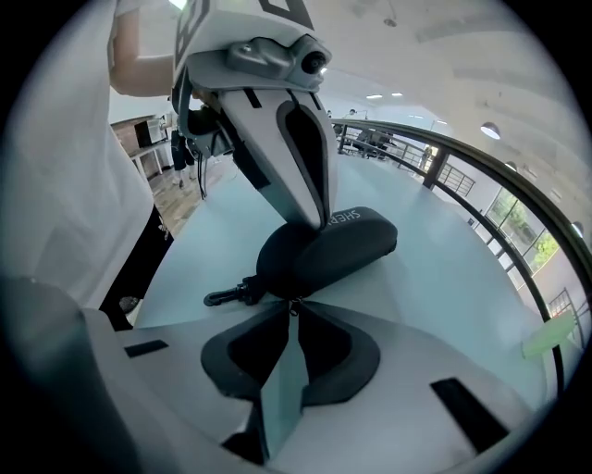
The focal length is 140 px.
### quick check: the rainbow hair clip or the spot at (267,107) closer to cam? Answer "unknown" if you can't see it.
unknown

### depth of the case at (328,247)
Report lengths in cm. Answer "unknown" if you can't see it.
It's roughly 11.1cm from the lens.

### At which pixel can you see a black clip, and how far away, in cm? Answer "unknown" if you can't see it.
(226,294), 11.4cm

